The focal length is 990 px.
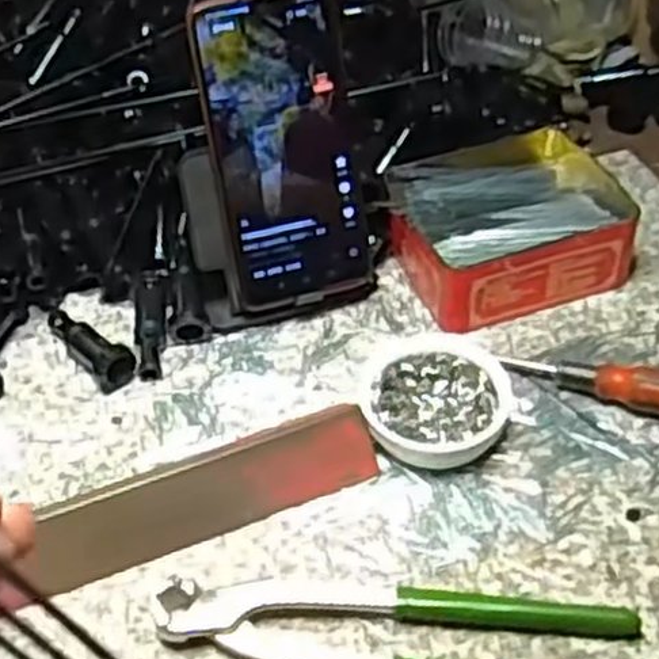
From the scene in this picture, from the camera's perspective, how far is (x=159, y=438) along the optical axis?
1.689 ft

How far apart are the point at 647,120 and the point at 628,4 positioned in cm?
9.0

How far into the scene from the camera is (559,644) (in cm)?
42.8

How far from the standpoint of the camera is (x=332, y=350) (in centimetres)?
55.6

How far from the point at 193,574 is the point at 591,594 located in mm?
177

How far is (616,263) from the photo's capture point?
0.561 meters

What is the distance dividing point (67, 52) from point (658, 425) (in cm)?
42.5

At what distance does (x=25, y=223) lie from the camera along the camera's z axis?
1.883 feet

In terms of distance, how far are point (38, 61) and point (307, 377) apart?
28.5 centimetres

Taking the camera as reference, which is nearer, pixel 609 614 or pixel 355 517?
pixel 609 614

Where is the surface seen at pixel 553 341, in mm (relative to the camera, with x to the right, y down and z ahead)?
(123, 6, 554)

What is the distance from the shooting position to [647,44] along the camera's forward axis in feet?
2.471

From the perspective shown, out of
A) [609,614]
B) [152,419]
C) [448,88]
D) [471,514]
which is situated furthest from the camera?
[448,88]

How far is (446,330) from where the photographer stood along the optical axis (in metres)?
0.558

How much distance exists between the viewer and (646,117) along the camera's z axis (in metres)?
0.754

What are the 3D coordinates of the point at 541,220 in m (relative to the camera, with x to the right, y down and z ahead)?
(0.123, -0.064, 0.580)

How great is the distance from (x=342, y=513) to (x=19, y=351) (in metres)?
0.219

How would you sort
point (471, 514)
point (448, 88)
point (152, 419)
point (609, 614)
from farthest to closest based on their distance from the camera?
point (448, 88) → point (152, 419) → point (471, 514) → point (609, 614)

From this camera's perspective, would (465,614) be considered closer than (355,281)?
Yes

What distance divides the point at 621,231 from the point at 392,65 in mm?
259

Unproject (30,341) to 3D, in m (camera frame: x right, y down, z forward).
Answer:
(-0.177, 0.007, 0.573)

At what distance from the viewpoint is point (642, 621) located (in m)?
0.436

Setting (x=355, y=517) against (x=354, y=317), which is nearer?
(x=355, y=517)
